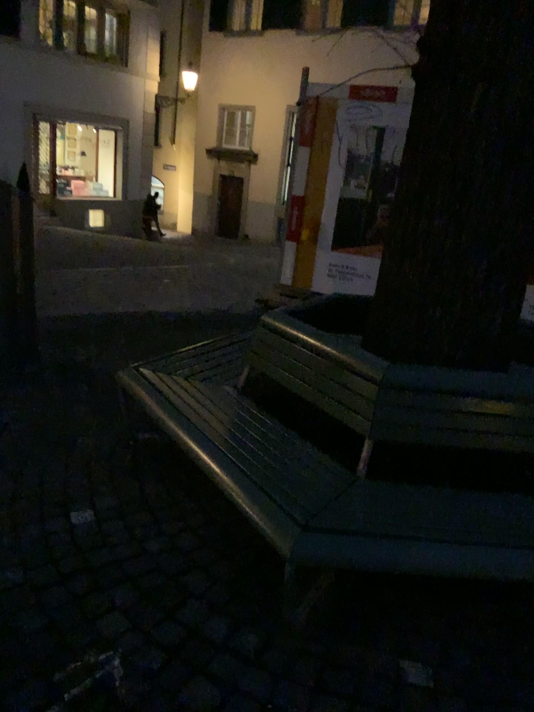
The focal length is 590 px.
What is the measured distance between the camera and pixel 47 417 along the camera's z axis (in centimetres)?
306

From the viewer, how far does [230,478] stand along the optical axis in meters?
1.86

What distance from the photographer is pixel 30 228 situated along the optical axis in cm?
355

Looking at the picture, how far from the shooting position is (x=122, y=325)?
188 inches

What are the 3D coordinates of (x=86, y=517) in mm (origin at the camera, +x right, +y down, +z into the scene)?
(-674, 634, 2215)

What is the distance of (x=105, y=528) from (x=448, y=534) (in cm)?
120

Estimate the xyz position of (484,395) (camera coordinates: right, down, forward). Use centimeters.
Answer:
(74, 16, 201)

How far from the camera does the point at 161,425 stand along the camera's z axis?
227cm

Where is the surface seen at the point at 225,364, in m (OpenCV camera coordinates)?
(-0.21, 0.08, 3.07)

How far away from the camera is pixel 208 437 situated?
209 cm

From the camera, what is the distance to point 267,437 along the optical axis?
2.21 m

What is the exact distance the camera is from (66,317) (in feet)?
15.6

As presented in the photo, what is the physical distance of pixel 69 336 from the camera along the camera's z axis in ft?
14.3

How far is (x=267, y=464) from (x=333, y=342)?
64 cm
